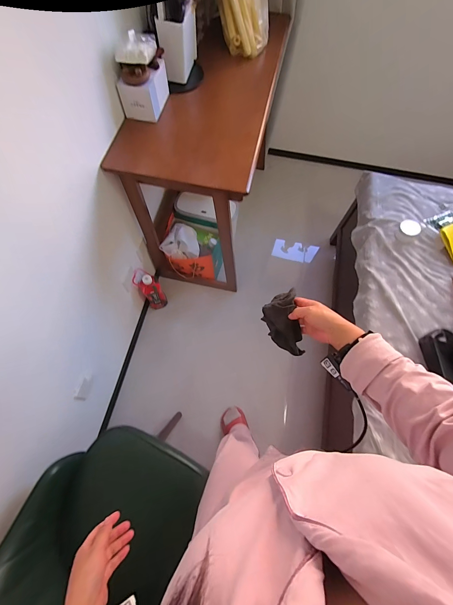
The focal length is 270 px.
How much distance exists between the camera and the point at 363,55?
1.40m

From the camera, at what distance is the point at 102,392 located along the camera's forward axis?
1.08m

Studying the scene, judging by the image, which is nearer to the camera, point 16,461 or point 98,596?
point 98,596

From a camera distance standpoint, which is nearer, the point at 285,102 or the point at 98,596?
the point at 98,596

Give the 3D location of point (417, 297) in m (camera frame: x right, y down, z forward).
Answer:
(0.645, -0.017, 0.913)

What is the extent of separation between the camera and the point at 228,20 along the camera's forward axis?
914 millimetres

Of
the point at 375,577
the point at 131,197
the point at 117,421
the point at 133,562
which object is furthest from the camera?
the point at 117,421

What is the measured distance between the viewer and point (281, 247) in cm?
273.8

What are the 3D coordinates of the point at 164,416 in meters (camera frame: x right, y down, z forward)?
(-0.297, 0.549, 1.300)

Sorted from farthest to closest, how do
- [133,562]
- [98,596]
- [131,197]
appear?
[131,197] → [133,562] → [98,596]

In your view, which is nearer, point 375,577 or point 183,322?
point 375,577

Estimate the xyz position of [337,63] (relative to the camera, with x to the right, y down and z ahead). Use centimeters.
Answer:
(59.2, -126.7, 143.6)

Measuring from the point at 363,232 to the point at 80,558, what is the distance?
120.7 centimetres

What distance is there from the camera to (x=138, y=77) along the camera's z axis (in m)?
0.75

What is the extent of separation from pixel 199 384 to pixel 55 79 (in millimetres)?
1250

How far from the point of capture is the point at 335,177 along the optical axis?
187.0cm

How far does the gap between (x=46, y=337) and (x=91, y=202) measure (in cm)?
41.3

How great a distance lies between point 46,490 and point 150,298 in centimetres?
77.7

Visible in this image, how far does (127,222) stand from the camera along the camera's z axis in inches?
39.99

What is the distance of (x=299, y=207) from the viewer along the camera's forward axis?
204.5cm

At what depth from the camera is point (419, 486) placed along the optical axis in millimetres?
219

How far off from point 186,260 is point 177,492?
2.888 ft

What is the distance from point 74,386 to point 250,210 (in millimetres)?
1646
